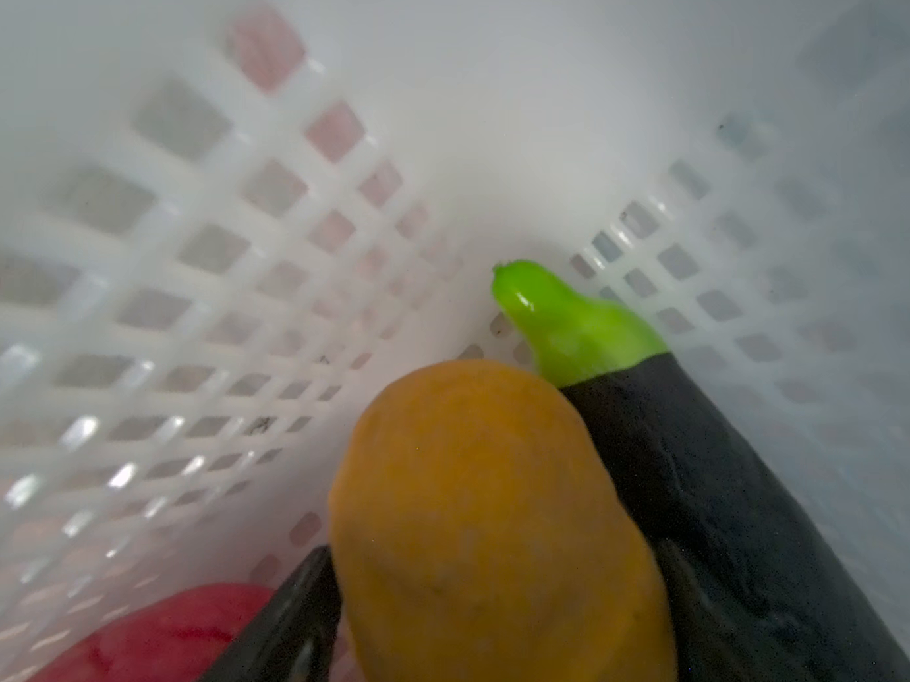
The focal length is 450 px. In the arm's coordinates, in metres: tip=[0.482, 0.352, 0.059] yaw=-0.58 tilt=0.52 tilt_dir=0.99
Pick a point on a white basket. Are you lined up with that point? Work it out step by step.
White basket: at (766, 109)
Where the gripper would land: (484, 567)
Error right in the image ≈ 0.034 m
Error up in the image ≈ 0.071 m
Image right, in the arm's axes = (cos(yaw), sin(yaw)) = (cos(-0.58), sin(-0.58)) = (0.836, -0.548)
Image up, in the arm's axes = (-sin(yaw), cos(yaw)) = (0.548, 0.836)
Move = error right × image right + error up × image up = 0.034 × (0.836, -0.548) + 0.071 × (0.548, 0.836) = (0.067, 0.041) m
Target = tip + move = (0.482, 0.352) + (0.067, 0.041) = (0.549, 0.393) m
Distance to move = √(0.067² + 0.041²) = 0.079 m
Lined up (within 0.02 m)? 0.079 ≥ 0.02, so no
